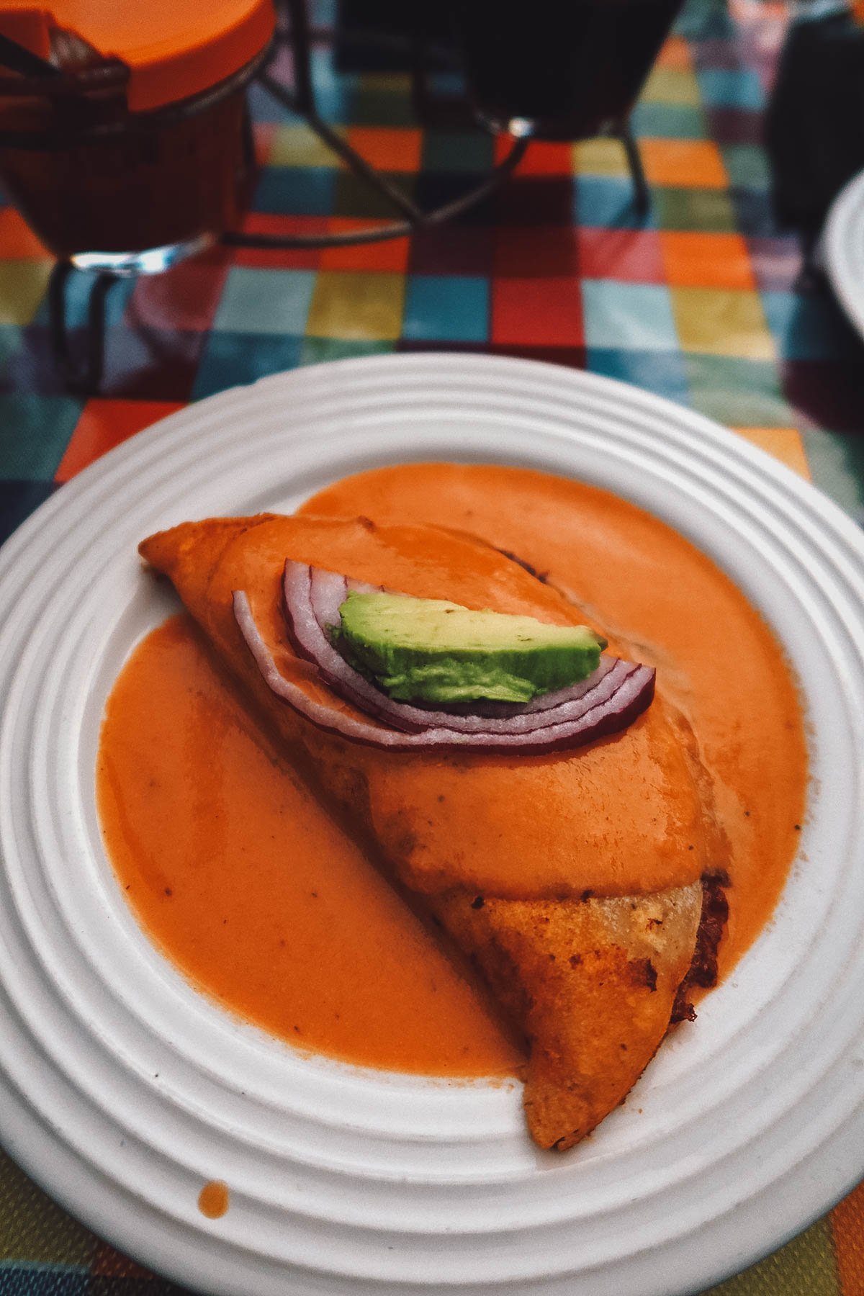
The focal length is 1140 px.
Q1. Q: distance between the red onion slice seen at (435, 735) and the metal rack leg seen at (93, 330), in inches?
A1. Approx. 8.0 in.

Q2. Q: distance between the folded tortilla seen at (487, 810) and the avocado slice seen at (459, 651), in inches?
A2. Approx. 1.3 in.

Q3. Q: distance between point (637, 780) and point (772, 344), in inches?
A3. Approx. 8.4 in.

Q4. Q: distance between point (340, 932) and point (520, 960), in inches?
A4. Approx. 1.7 in.

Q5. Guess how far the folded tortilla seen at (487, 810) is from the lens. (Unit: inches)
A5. Approx. 9.4 in.

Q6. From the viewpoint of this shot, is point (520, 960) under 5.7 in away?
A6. Nope.

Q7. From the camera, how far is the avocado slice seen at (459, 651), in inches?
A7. Approx. 9.4 in.

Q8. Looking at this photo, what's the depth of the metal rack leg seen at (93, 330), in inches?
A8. Approx. 14.4 in.

